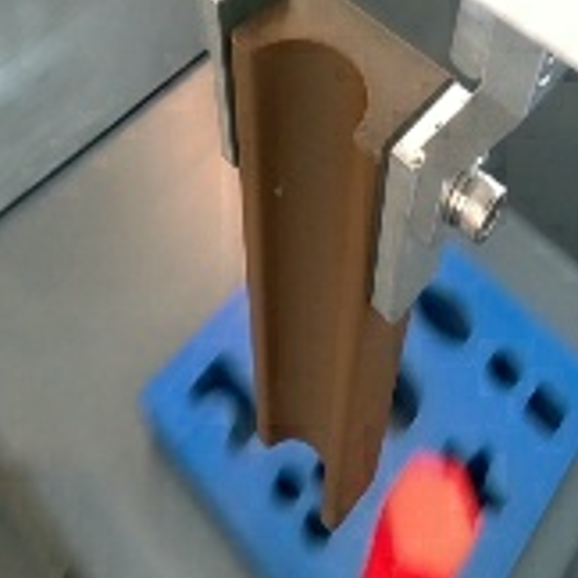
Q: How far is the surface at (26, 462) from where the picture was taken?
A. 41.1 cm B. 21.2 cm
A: A
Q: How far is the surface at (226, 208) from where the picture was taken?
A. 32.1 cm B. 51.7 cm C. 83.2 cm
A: B
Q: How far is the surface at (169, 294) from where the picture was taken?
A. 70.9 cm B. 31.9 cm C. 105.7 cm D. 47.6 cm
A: D
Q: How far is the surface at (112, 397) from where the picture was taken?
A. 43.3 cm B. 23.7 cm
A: A
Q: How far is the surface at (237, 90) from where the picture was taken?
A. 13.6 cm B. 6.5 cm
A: A
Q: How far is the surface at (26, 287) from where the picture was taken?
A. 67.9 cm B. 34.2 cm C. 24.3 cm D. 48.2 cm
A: D
